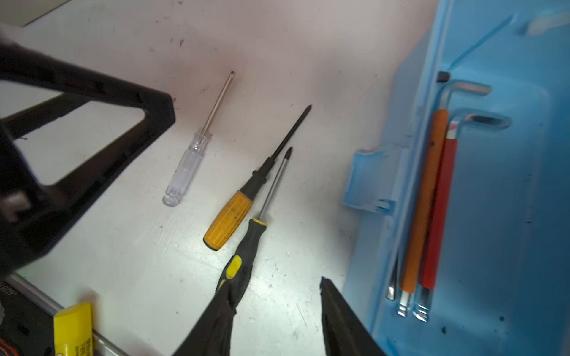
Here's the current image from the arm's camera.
In the photo, the large screwdriver seen at x=230, y=217 is found to the left of the gripper.
In the pointing direction, the distance still to close between the jaws and the large screwdriver seen at x=230, y=217 is 0.09 meters.
